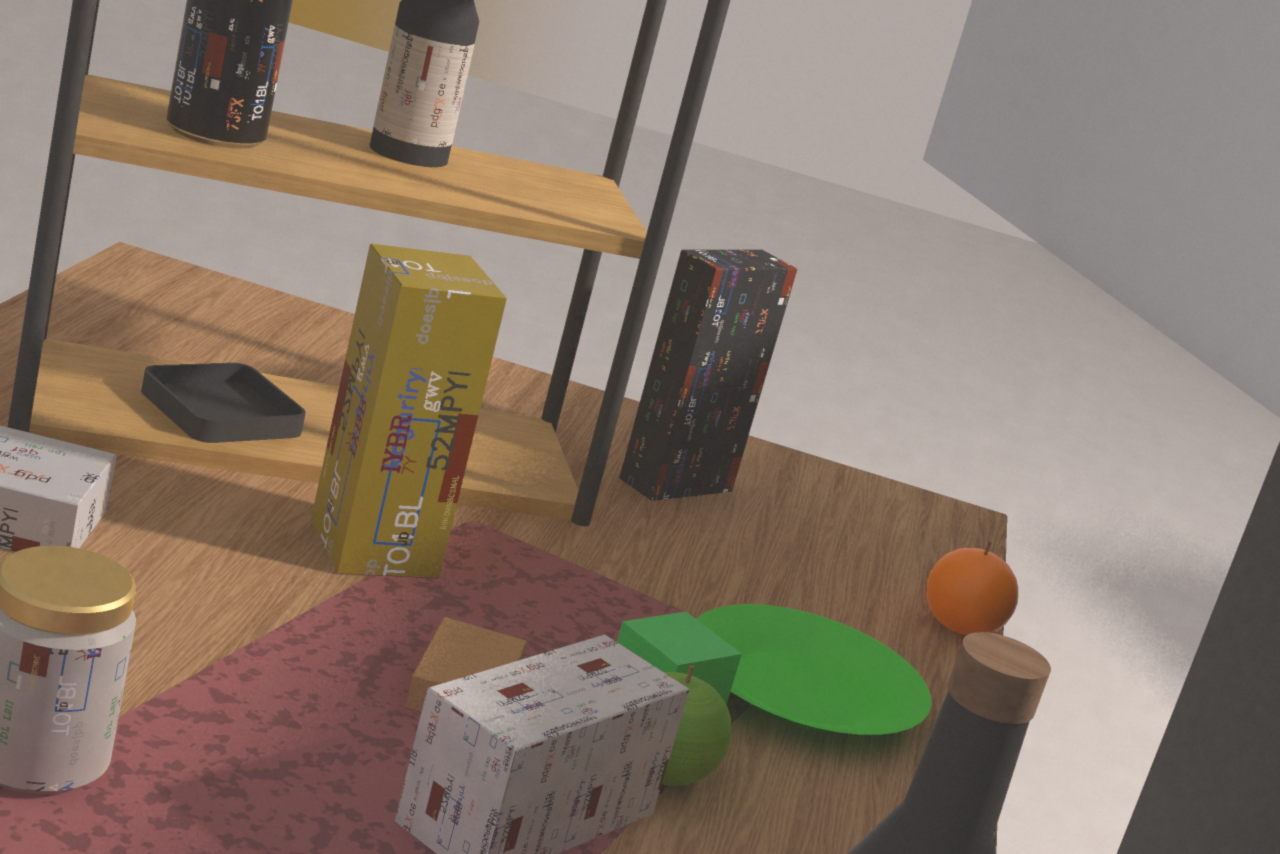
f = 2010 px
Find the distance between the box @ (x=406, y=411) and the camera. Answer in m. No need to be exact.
It's 1.2 meters away.
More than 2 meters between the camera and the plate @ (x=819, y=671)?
No.
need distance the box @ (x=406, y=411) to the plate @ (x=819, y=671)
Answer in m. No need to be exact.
approx 0.3 meters
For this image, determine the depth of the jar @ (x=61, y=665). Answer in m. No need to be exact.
The jar @ (x=61, y=665) sits about 0.9 meters away.
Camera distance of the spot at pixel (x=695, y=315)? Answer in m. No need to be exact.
Close to 1.5 meters.
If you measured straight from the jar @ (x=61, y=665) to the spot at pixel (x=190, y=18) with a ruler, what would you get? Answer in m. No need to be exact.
Roughly 0.5 meters.
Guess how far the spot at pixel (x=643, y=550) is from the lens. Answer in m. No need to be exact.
The spot at pixel (x=643, y=550) sits about 1.4 meters away.
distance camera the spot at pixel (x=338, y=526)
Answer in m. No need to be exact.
The depth is 1.3 meters.
